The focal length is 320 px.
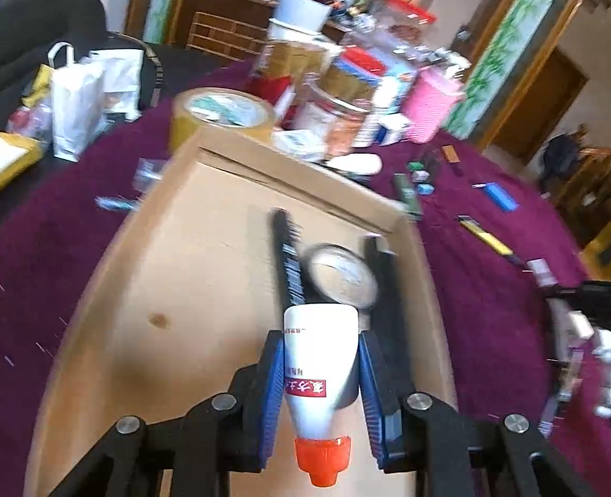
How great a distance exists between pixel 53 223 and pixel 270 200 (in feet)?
0.60

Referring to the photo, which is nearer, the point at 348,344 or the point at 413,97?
the point at 348,344

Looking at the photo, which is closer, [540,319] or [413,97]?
[540,319]

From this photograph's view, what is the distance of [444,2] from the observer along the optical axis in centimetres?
98.3

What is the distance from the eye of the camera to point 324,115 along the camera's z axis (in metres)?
0.33

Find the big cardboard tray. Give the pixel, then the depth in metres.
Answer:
[197,269], 0.201 metres

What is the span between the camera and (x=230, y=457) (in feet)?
0.20

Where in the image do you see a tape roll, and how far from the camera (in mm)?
(342, 274), 233 mm

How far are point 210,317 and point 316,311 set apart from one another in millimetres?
95

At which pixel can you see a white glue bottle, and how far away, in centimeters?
[318, 363], 10.4 centimeters

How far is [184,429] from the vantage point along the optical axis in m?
0.06

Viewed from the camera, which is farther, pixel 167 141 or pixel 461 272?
pixel 461 272

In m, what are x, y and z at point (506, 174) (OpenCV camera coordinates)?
(0.510, -0.191, 0.693)

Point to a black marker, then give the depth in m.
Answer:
(284, 253), 0.221 m

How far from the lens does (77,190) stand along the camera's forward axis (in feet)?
0.71

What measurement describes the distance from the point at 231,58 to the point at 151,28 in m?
0.55

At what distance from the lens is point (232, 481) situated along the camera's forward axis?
127 mm

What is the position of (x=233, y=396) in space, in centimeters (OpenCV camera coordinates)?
(-2.0, 4.0, 8.0)

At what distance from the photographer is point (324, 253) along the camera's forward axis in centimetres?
23.5

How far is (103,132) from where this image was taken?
73.3cm

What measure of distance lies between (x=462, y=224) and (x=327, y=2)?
1.07 meters
